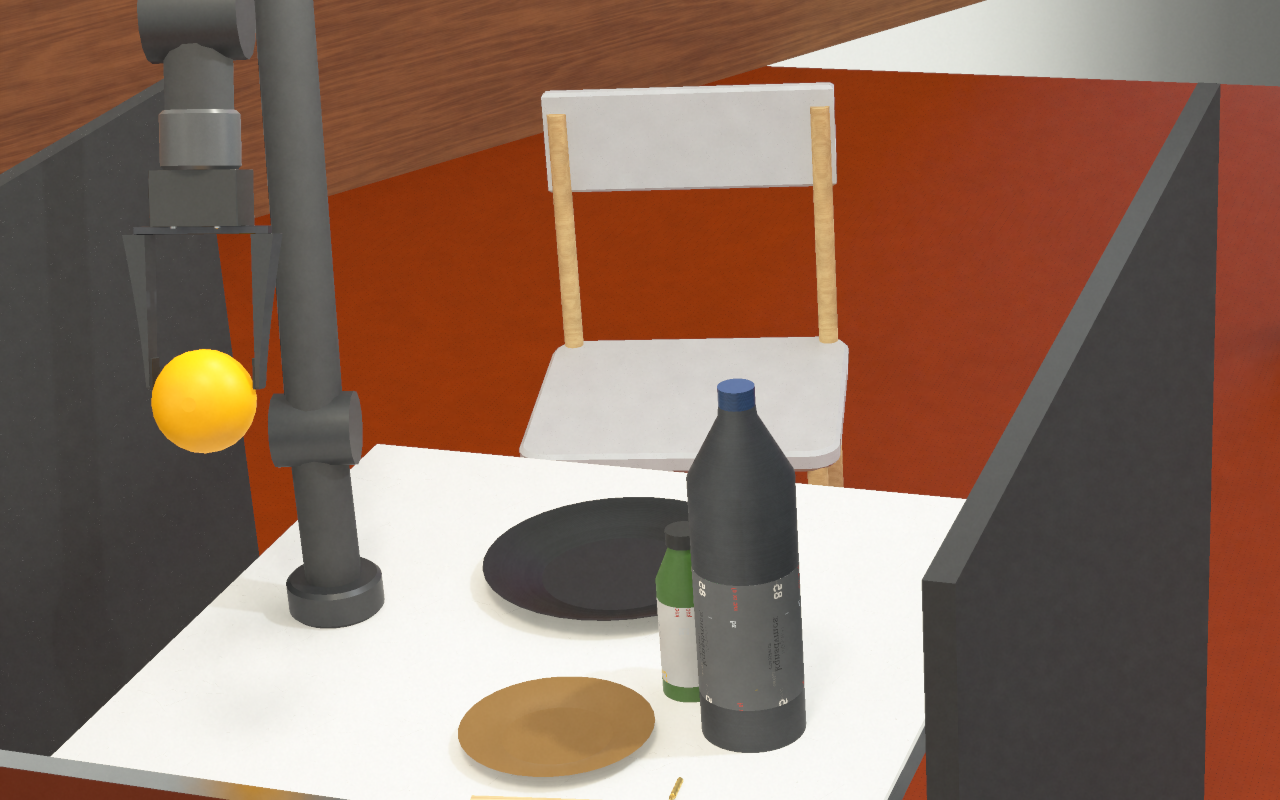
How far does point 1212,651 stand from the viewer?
397.0cm

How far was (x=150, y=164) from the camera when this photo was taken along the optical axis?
268.5 centimetres

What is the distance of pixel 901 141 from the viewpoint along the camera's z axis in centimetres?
628.4

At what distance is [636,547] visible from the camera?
256.9 cm

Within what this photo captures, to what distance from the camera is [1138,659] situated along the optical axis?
2211 mm

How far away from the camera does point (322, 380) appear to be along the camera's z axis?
239.8cm

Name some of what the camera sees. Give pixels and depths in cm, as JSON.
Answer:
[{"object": "bottle", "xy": [746, 581], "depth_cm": 215.1}]

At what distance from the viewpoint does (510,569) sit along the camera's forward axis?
2.522 meters

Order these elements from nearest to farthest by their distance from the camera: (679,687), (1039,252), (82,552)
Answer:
(679,687) < (82,552) < (1039,252)

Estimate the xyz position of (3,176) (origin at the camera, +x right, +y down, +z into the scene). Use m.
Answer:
(-0.585, -0.205, 2.466)

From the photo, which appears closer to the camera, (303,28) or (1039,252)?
(303,28)

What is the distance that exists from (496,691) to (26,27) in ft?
11.893

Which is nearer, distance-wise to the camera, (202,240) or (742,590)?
(742,590)

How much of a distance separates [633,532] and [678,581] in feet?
1.121

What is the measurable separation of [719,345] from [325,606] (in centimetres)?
159.8

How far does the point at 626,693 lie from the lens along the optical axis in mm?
2292

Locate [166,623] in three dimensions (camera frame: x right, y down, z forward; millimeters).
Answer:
(-492, 232, 2789)

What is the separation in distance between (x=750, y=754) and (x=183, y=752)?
1.581ft
